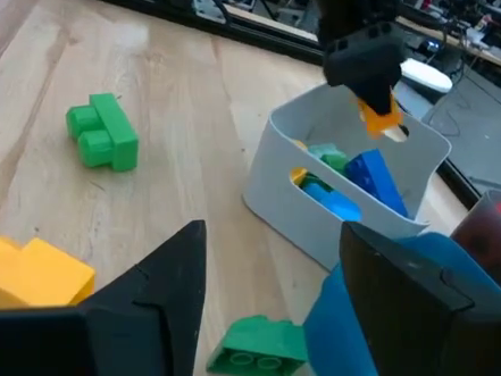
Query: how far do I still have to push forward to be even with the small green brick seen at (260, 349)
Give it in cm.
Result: 4.7cm forward.
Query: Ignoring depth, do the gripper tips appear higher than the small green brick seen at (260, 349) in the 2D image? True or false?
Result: True.
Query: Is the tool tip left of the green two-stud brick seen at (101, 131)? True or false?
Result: False.
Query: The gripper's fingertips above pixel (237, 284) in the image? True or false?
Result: True.
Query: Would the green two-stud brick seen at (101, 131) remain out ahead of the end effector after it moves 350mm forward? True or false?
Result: False.
